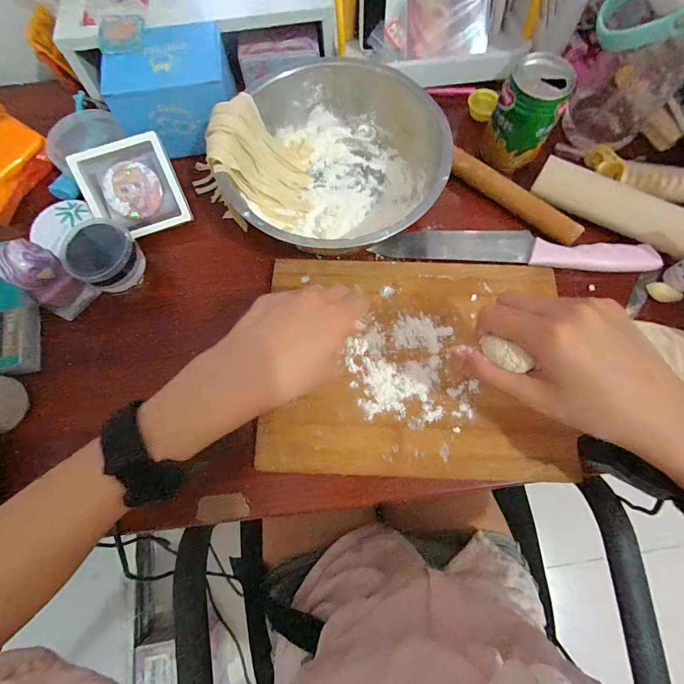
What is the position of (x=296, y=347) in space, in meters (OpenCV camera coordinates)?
(-0.030, 0.004, 0.250)

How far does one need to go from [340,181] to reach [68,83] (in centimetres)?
34.3

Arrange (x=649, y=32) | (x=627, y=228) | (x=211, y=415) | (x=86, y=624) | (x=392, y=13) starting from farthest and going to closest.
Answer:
(x=86, y=624) > (x=392, y=13) > (x=627, y=228) > (x=649, y=32) > (x=211, y=415)

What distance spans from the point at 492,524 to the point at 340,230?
467 mm

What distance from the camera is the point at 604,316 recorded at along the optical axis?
217 millimetres

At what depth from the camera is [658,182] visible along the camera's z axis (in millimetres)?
394

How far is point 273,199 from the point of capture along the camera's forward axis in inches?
15.96

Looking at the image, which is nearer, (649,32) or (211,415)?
(211,415)

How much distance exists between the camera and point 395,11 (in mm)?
427

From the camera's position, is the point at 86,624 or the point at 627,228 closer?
the point at 627,228

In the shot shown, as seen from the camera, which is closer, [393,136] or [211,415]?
[211,415]

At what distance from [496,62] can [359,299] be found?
14.44 inches

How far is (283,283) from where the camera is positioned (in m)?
0.383

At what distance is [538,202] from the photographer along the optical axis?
394mm

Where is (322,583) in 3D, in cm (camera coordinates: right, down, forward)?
(-2.3, 28.9, 45.4)

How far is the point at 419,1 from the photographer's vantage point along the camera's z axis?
16.71 inches

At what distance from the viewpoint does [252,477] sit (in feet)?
1.138

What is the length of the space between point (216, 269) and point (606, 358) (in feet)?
1.300

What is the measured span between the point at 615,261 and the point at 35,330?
578mm

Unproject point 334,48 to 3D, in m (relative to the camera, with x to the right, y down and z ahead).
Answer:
(-0.009, -0.343, 0.443)

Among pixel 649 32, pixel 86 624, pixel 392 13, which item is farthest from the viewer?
pixel 86 624

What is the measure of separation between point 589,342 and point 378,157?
326 millimetres

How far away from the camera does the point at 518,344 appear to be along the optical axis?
0.231m
